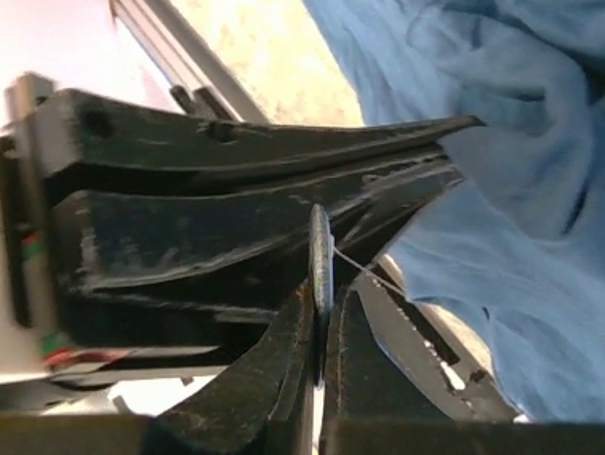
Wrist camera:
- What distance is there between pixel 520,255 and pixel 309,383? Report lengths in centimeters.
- It comes to 16.5 cm.
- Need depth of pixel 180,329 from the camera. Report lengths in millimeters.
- 165 mm from the camera.
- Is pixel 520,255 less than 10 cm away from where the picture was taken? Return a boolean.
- False
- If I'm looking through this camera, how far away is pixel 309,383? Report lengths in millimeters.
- The camera is 95 mm from pixel 309,383.
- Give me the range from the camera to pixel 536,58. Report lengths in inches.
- Estimated at 6.8 in.
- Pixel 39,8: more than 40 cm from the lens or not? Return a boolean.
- True
